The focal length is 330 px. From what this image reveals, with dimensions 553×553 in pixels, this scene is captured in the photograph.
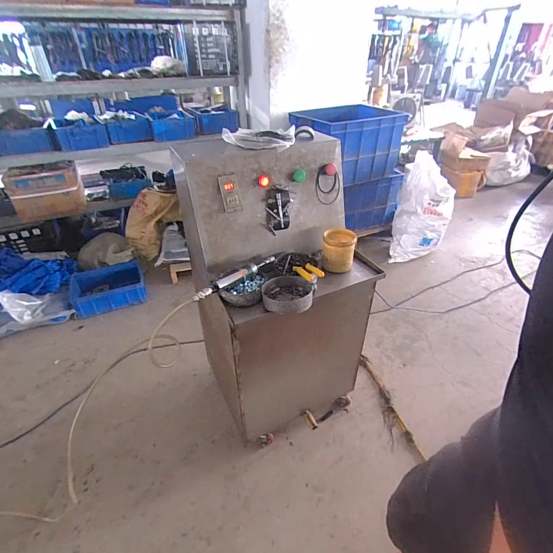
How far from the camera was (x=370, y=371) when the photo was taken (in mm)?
1594

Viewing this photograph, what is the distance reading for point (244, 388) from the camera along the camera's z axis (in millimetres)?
1035

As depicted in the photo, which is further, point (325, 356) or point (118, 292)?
point (118, 292)

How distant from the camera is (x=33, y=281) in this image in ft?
6.657

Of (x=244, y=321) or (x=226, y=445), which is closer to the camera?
(x=244, y=321)

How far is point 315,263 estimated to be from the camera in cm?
105.3

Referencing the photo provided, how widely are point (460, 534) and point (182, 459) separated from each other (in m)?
1.051

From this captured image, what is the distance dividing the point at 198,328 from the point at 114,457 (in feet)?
2.541

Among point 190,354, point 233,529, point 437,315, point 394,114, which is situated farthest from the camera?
point 394,114

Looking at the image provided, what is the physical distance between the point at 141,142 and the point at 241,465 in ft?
7.780

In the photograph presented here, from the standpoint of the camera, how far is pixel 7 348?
1.766m

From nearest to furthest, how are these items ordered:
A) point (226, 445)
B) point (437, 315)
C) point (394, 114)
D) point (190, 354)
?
1. point (226, 445)
2. point (190, 354)
3. point (437, 315)
4. point (394, 114)

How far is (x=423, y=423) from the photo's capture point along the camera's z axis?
1.399 meters

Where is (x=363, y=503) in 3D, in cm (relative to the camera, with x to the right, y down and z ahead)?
(30.5, 79.0, 113.4)

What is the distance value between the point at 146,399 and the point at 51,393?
460 millimetres

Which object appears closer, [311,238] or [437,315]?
[311,238]

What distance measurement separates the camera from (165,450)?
1.292 meters

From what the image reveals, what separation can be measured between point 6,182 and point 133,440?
6.299 feet

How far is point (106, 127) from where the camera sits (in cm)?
235.2

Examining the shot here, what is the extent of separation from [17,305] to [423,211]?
2.496 meters

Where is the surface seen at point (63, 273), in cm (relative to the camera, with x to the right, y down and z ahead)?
(-136.3, -1.6, 208.1)

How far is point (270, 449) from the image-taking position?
1.280 m

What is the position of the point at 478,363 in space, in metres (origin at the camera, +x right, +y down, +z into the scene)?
(1.058, 0.455, 1.703)
